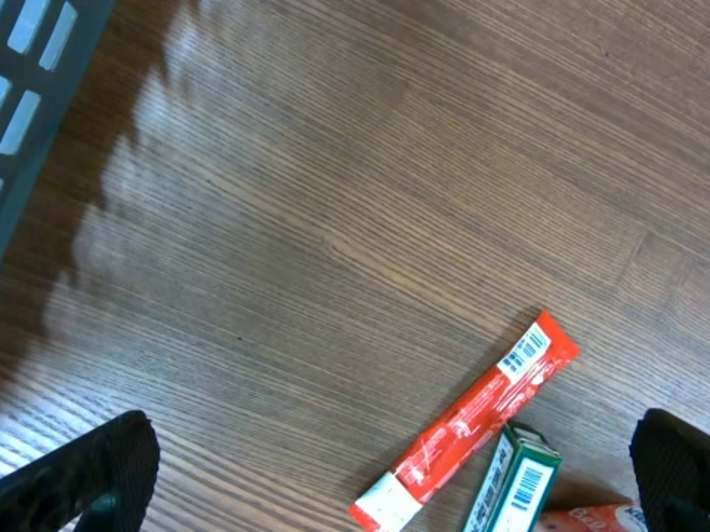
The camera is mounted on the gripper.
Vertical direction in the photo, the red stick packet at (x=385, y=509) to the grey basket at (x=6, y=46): up.
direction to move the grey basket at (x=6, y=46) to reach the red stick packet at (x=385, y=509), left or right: right
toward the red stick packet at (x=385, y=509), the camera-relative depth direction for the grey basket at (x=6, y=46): farther
